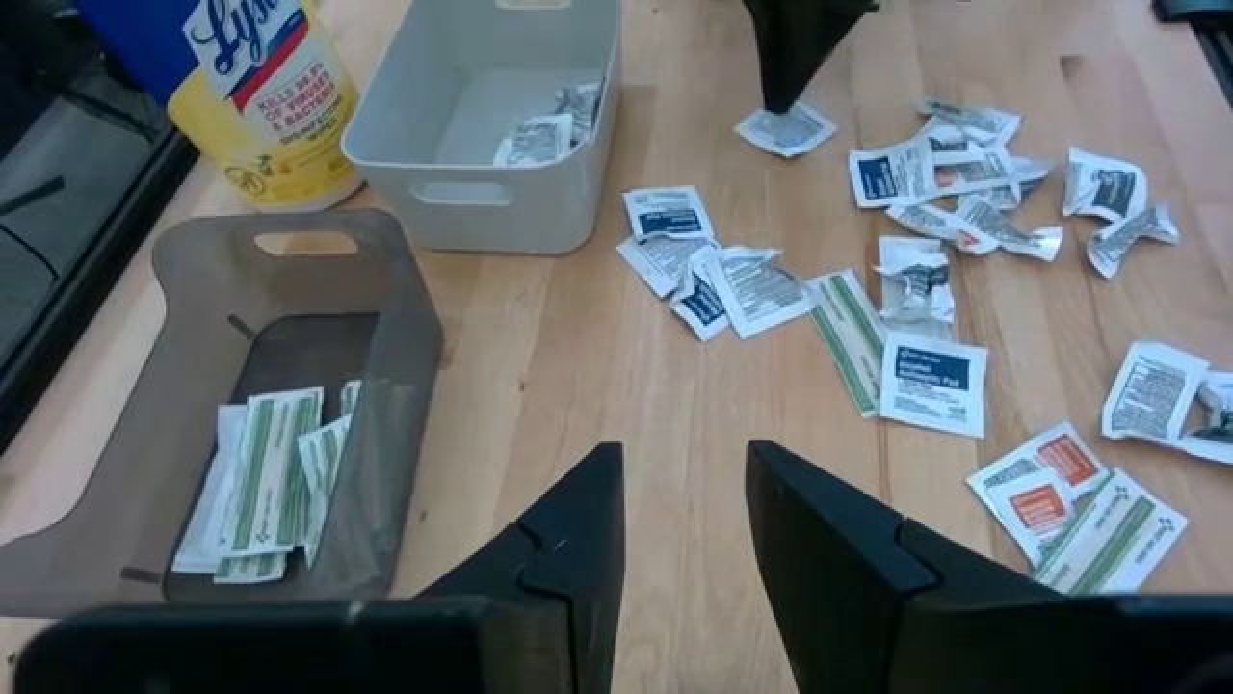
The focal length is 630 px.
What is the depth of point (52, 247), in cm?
159.6
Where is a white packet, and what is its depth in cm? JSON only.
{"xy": [1149, 224], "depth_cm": 35.0}
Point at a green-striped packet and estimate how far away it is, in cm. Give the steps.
Location: (850, 326)
Edges: (833, 352), (883, 327)
Apparent size = √((883 - 833)² + (352 - 327)²) = 56 px
Actual size ≈ 3.1 cm
Distance from the camera = focal length · actual size / apparent size = 630 · 3.1 / 56 = 34.9 cm
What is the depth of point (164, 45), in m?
0.32
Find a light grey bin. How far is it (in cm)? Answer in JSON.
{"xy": [482, 58], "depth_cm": 47.5}
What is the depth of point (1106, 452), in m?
0.29
